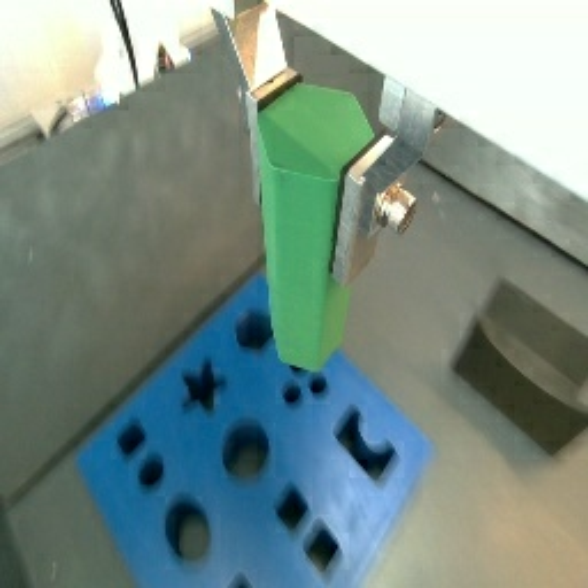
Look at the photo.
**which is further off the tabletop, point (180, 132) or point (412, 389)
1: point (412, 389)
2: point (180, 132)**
2

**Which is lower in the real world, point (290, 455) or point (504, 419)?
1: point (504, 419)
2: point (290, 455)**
1

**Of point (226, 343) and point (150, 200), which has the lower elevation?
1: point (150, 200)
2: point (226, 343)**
2

